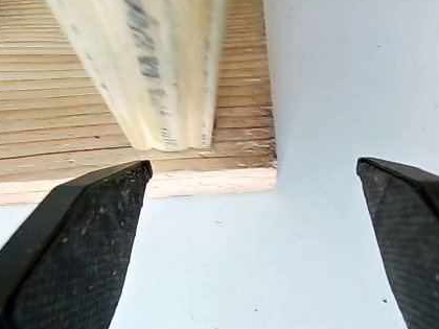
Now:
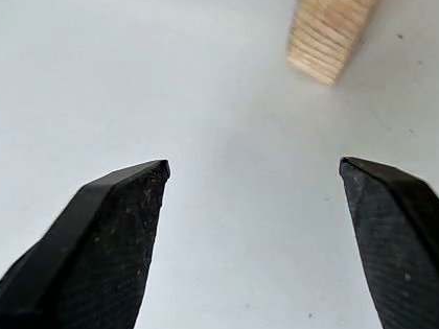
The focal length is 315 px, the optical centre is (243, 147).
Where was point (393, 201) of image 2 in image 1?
on the gripper
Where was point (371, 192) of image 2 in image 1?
on the gripper
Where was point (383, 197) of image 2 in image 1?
on the gripper
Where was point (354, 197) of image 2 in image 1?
on the gripper
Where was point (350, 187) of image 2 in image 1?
on the gripper
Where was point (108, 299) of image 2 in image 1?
on the gripper
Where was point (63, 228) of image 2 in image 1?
on the gripper
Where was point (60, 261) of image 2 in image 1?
on the gripper
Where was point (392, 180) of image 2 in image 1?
on the gripper
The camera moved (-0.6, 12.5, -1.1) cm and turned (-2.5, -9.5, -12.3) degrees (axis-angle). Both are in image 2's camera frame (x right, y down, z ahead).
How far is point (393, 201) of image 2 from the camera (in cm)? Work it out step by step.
In image 1: it moves with the camera, so can't triangulate
Estimated depth ≈ 6.8 cm
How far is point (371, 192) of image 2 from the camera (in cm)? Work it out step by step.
In image 1: it moves with the camera, so can't triangulate
Estimated depth ≈ 7.9 cm
